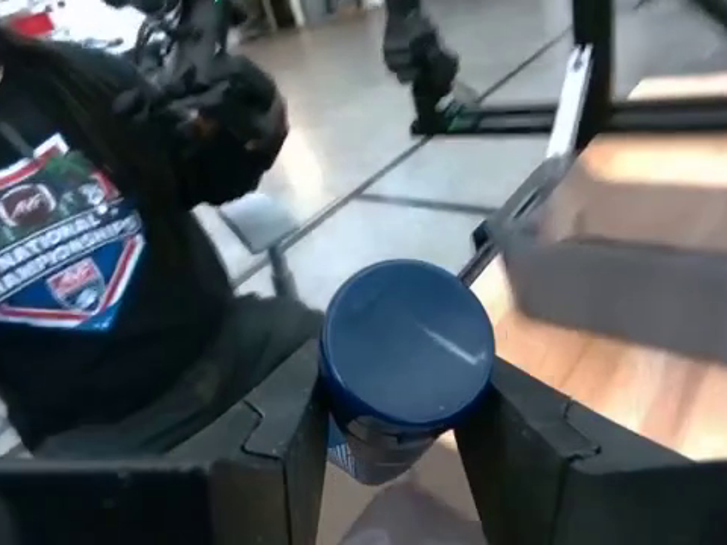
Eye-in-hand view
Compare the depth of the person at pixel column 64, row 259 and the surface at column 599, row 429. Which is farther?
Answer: The person at pixel column 64, row 259
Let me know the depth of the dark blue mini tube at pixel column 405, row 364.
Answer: 8.1 cm
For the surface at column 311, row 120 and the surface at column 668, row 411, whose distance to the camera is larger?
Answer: The surface at column 311, row 120
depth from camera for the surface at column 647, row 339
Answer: 33.9 cm
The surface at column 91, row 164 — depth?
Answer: 52.0 cm
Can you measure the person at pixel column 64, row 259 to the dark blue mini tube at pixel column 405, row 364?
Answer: 54.0 cm
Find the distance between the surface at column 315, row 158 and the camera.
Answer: 343.4 cm
